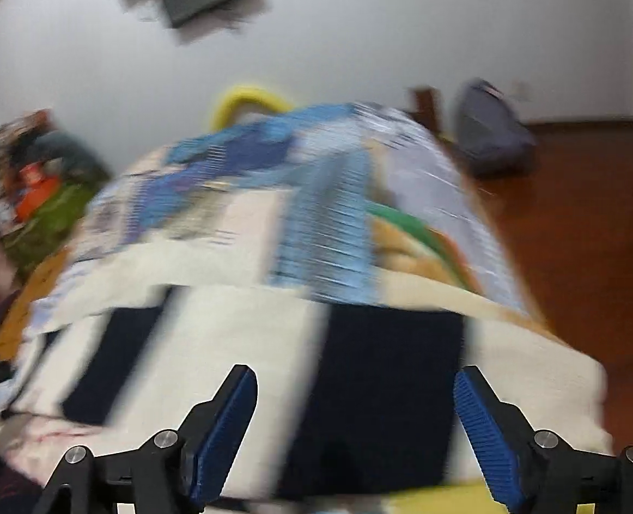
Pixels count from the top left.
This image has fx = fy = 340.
Query: distance camera the surface at (277, 68)
Tell me briefly.
Result: Roughly 130.1 cm from the viewpoint.
Query: which one closer to camera, the surface at (119, 163) or the surface at (528, 63)? Answer in a sentence.
Result: That would be the surface at (528, 63).
Query: Distance of the surface at (111, 243) from the lens? Tell me briefly.
Result: Somewhere near 67.5 cm.
Query: The surface at (169, 113) — depth? Tell me briefly.
Result: Depth: 141.9 cm.
Query: what depth is the surface at (323, 326) at
Tell me briefly.
Result: Approximately 21.1 cm.
Query: What depth does the camera see the surface at (359, 242) at? Tell me briefly.
Result: Approximately 27.9 cm.
